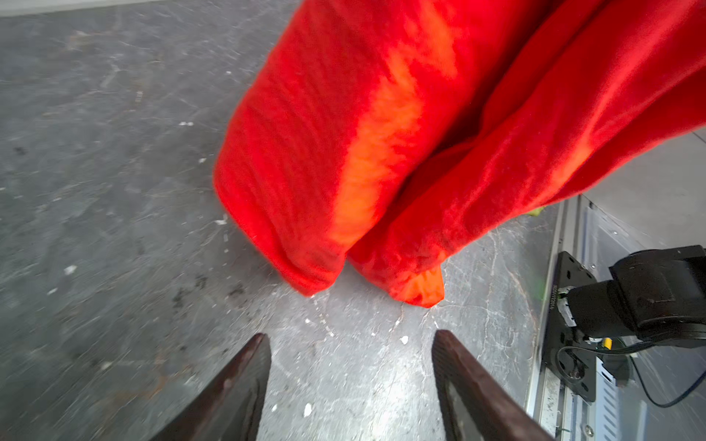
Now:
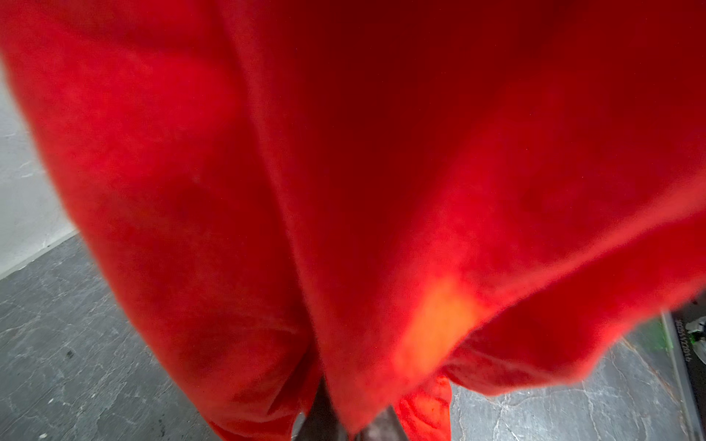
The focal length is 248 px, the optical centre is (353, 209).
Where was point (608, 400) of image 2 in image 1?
[498, 318]
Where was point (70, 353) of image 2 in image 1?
[21, 150]
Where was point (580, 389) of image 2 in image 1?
[484, 308]
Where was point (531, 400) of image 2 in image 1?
[452, 306]
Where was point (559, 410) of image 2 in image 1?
[468, 316]
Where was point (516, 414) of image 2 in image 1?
[441, 312]
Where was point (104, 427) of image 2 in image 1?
[74, 231]
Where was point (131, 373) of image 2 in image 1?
[103, 192]
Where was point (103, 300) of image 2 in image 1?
[62, 109]
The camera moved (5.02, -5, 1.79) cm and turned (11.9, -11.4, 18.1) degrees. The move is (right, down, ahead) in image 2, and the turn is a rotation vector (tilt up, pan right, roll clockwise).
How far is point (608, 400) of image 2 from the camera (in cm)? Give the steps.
Same point in image 1: (498, 318)
Lens distortion: small, but non-square pixels can throw off triangulation
Depth by eye ≈ 23.0 cm
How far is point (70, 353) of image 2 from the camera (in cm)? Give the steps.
Same point in image 1: (21, 150)
Lens distortion: small, but non-square pixels can throw off triangulation
Depth by eye ≈ 25.9 cm
